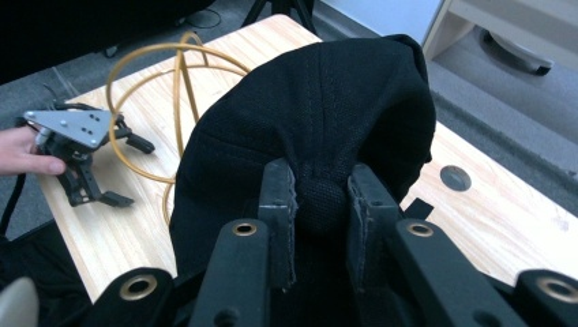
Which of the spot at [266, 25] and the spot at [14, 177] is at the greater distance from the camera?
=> The spot at [14, 177]
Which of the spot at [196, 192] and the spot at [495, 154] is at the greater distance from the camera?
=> The spot at [495, 154]
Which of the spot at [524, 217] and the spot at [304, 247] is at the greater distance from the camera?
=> The spot at [524, 217]
